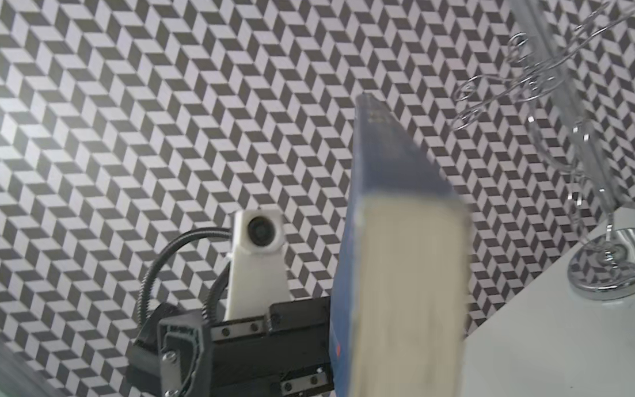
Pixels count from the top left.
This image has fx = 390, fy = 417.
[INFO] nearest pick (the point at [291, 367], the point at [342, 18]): The point at [291, 367].
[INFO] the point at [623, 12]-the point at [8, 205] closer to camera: The point at [623, 12].
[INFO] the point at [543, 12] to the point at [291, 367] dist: 65.7 cm.
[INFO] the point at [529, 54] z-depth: 63.3 cm.
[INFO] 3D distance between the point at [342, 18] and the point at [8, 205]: 53.7 cm.
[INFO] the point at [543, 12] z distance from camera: 62.1 cm.
